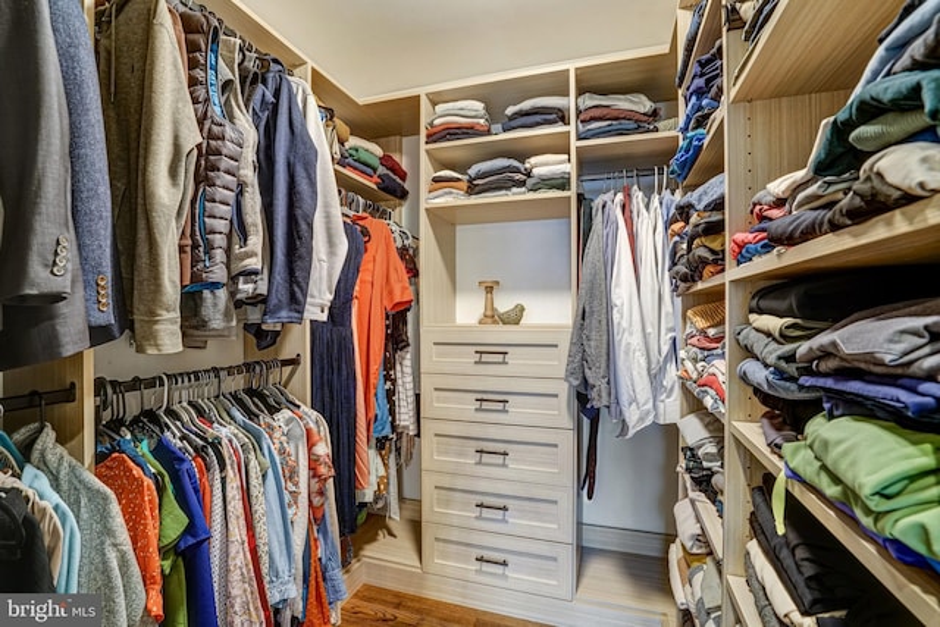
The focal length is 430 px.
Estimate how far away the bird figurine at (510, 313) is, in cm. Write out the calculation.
Edge pixels: (497, 314), (524, 314)
True size ≈ 12.5 cm
Apparent size = 524 - 497 = 27 px
Depth = focal length × true size / apparent size = 430 × 12.5 / 27 = 199.1 cm
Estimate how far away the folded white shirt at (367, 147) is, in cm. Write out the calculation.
Edge pixels: (344, 143), (384, 153)
True size ≈ 18.6 cm
Apparent size = √((384 - 344)² + (153 - 143)²) = 41 px
Depth = focal length × true size / apparent size = 430 × 18.6 / 41 = 195.1 cm
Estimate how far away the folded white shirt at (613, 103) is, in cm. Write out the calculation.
Edge pixels: (577, 101), (656, 104)
True size ≈ 31.9 cm
Apparent size = √((656 - 577)² + (104 - 101)²) = 79 px
Depth = focal length × true size / apparent size = 430 × 31.9 / 79 = 173.6 cm
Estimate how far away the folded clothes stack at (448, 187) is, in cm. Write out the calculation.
Edge pixels: (428, 186), (469, 186)
True size ≈ 18.8 cm
Apparent size = 469 - 428 = 41 px
Depth = focal length × true size / apparent size = 430 × 18.8 / 41 = 197.2 cm
